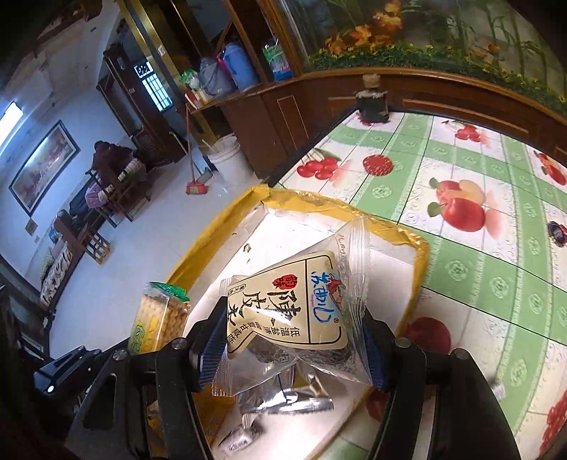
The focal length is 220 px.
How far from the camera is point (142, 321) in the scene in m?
0.128

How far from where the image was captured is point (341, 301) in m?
0.084

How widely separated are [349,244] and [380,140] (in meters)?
0.284

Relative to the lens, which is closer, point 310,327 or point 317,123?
point 310,327

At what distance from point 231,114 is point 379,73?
996 mm

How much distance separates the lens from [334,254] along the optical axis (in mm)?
95

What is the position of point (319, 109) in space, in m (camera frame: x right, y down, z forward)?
(0.177, -0.784, 1.088)

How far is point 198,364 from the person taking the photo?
6.7 centimetres

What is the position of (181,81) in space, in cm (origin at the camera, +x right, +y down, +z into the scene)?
(-89.2, -133.8, 126.1)

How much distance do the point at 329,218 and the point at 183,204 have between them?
7.185ft

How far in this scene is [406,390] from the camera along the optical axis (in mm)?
49

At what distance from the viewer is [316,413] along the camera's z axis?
12.3 centimetres

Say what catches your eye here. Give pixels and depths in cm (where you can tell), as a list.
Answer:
- cracker packet [160, 318]: 12.3 cm
- clear snack pouch [301, 304]
- dark jar [371, 103]: 31.3 cm
- silver foil packet [283, 402]: 11.8 cm
- white box [382, 254]: 18.1 cm

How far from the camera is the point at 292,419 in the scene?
0.125 metres

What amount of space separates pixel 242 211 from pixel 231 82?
1.523 meters

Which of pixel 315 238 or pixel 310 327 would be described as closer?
pixel 310 327

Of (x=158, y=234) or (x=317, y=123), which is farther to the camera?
(x=158, y=234)

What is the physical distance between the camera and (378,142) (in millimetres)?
298
